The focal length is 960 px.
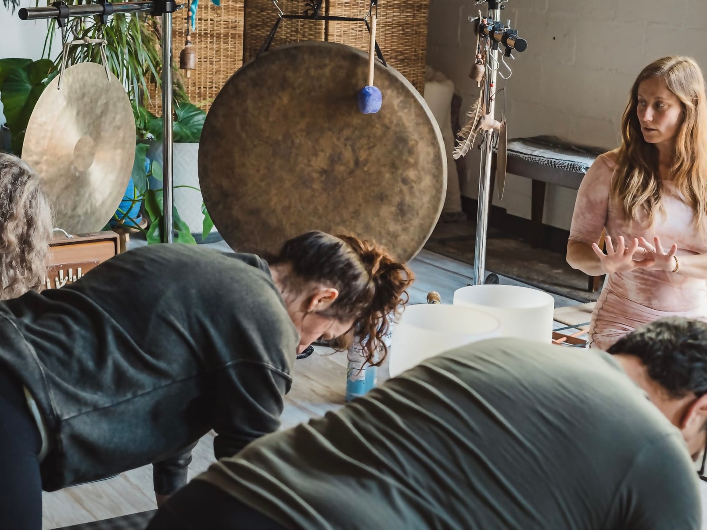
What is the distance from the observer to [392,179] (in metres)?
2.70

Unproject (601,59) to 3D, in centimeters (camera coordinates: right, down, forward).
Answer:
(102, -85, 399)

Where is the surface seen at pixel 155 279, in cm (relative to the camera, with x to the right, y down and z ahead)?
(-27, 2, 132)

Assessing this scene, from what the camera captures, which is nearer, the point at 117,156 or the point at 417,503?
the point at 417,503

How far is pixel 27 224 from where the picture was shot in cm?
180

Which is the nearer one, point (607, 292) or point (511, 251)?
point (607, 292)

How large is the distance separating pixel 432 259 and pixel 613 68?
108cm

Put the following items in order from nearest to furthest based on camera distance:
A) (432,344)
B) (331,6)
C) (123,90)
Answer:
(432,344)
(123,90)
(331,6)

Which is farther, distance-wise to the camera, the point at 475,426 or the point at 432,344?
the point at 432,344

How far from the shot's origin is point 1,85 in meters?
3.67

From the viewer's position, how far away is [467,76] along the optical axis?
4.67m

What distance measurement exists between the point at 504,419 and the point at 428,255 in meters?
3.25

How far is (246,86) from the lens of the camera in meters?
2.76

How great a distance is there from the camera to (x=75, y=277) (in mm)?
3003

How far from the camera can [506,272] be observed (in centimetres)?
397

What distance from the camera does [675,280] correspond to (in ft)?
7.59

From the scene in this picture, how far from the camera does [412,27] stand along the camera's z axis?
4385 mm

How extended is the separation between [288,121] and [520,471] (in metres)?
1.92

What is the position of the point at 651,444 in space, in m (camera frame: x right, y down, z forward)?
(0.30, 0.18, 0.99)

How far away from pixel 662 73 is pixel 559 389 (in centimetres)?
143

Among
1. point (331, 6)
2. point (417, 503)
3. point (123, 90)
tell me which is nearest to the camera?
point (417, 503)

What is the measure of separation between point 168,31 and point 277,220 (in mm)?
626

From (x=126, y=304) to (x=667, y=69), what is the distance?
1.48 m
